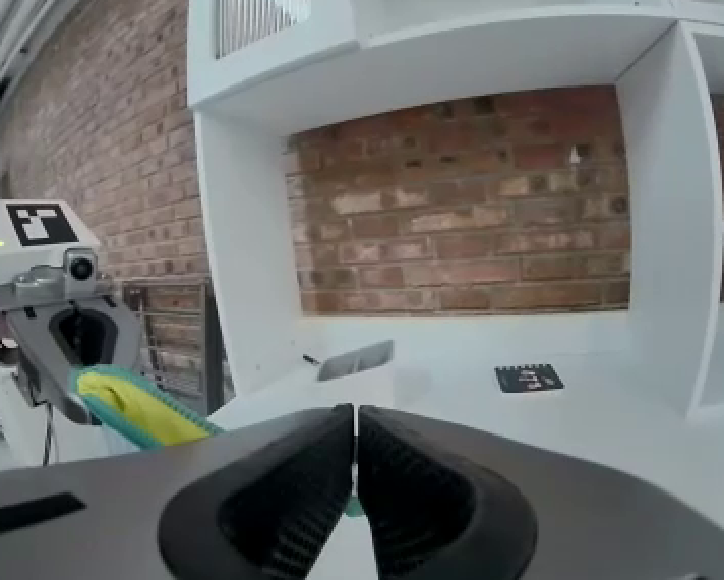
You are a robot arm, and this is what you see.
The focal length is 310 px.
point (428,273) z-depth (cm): 67.9
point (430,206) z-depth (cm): 64.1
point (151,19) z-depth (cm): 74.8
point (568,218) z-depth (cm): 55.4
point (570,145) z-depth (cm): 51.5
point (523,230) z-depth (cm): 59.1
